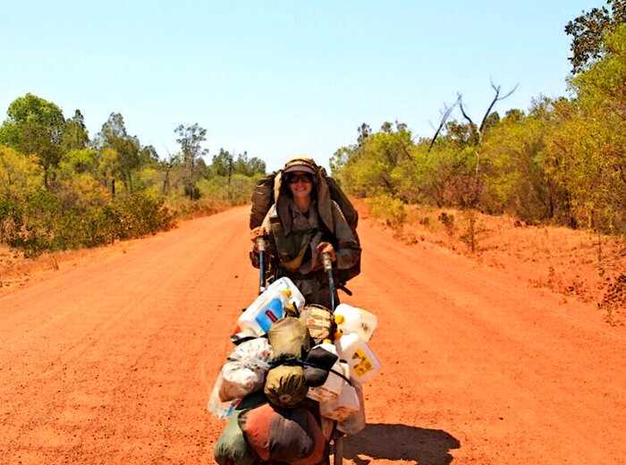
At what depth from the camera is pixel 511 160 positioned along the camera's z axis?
25.8 meters

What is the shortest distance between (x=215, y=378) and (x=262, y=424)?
146 inches

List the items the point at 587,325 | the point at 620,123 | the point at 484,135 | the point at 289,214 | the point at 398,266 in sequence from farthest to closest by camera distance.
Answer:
the point at 484,135, the point at 398,266, the point at 620,123, the point at 587,325, the point at 289,214

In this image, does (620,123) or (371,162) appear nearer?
(620,123)

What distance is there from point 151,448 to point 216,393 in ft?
5.98

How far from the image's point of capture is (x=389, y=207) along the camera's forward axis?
94.9 feet

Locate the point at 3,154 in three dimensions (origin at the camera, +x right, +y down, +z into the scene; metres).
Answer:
(-14.63, -3.70, 29.28)

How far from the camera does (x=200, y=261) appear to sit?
15.2m

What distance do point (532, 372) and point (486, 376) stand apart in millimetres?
576

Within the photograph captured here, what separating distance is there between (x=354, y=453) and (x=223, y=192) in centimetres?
6098

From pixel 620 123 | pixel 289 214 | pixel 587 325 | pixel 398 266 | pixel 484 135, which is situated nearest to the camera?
pixel 289 214

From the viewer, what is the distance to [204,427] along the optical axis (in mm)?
5250

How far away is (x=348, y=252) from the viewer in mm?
4578

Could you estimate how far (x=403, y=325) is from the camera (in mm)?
9047

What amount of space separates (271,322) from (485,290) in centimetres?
876

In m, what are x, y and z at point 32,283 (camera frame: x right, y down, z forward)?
(-5.83, 1.05, 12.89)

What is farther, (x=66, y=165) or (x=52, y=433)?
(x=66, y=165)

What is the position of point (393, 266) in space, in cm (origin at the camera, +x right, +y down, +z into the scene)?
(191, 82, 1478)

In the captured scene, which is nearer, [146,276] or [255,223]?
[255,223]

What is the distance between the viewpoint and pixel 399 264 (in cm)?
1523

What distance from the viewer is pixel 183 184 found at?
62844mm

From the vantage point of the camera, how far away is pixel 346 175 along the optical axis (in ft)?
211

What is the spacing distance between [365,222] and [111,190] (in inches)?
1165
